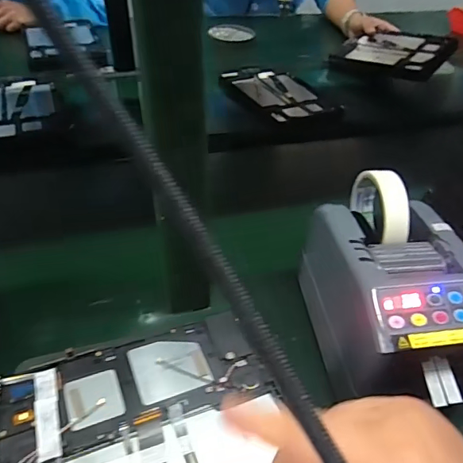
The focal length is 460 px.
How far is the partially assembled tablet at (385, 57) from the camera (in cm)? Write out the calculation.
Edge pixels: (330, 55), (447, 62)
True span ≈ 26.1 cm
Span in the image = sqrt((447 - 330)^2 + (62 - 55)^2) = 117 px
Distance from the camera = focal length * true span / span in the image = 460 * 26.1 / 117 = 102.6 cm
